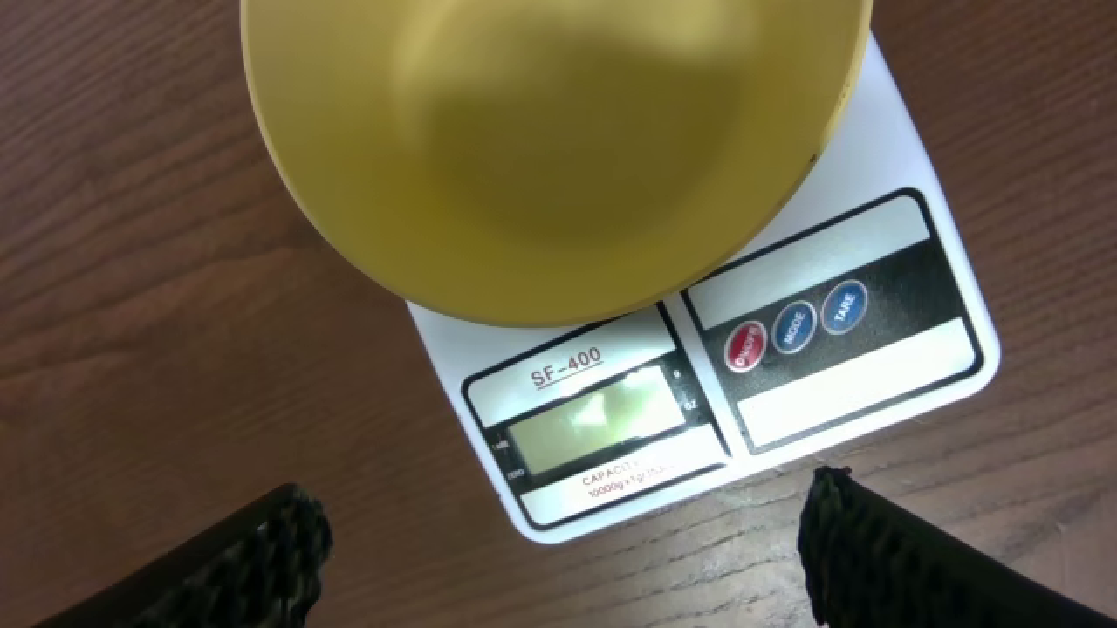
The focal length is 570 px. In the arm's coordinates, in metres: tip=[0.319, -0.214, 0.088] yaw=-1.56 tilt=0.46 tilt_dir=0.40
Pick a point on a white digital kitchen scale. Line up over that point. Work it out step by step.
White digital kitchen scale: pixel (625, 410)
Where the gripper would land: (606, 419)
Error right in the picture: about 0.006 m
Error up in the picture: about 0.003 m
Picture right, in the arm's axes = (cos(yaw), sin(yaw)) = (cos(-1.56), sin(-1.56)) = (0.011, -1.000)
Picture up, in the arm's axes = (-sin(yaw), cos(yaw)) = (1.000, 0.011)
Move = error right * picture right + error up * picture up = 0.006 * (0.011, -1.000) + 0.003 * (1.000, 0.011) = (0.003, -0.006) m
Goal = tip + move = (0.319, -0.214) + (0.003, -0.006) = (0.322, -0.220) m
Length of the move = sqrt(0.003^2 + (-0.006)^2) = 0.007 m
Lined up before moving (within 0.02 m)? 0.007 < 0.02, so yes
